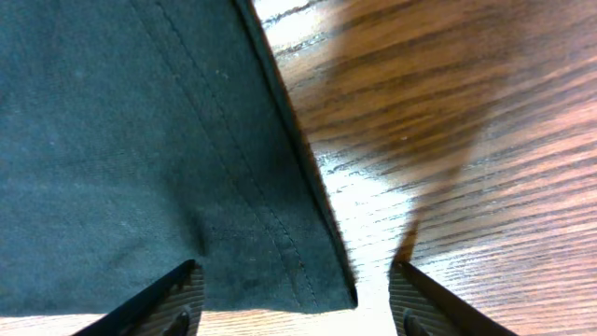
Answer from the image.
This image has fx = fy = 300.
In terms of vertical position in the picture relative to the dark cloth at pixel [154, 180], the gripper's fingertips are further down.
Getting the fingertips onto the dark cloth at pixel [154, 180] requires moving 4 cm to the left, 3 cm up and 0 cm forward.
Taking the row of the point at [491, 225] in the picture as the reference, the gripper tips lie below it.
